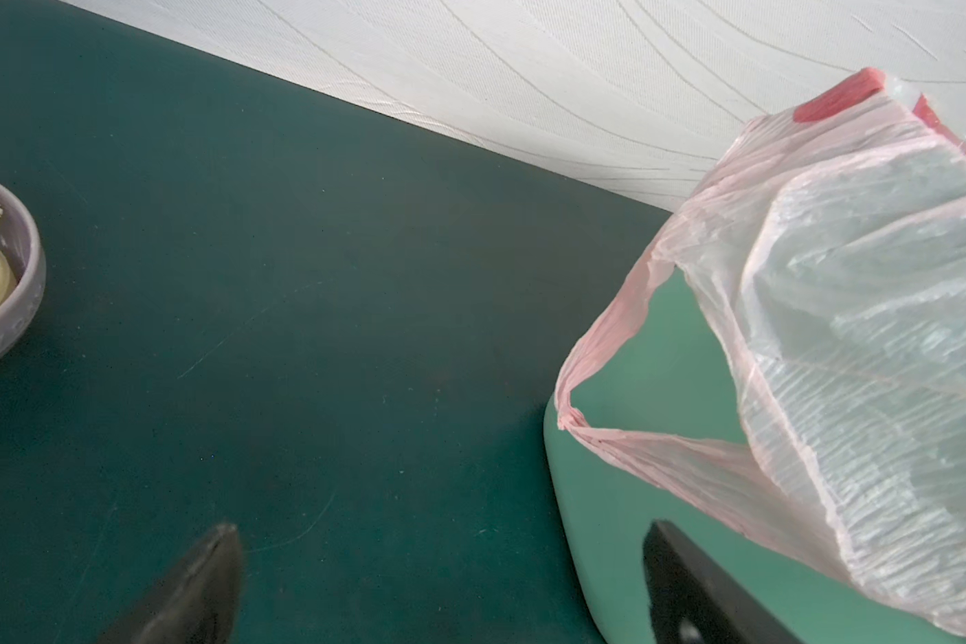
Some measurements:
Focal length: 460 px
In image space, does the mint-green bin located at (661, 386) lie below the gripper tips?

no

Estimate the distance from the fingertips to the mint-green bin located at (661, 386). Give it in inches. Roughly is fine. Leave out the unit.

7

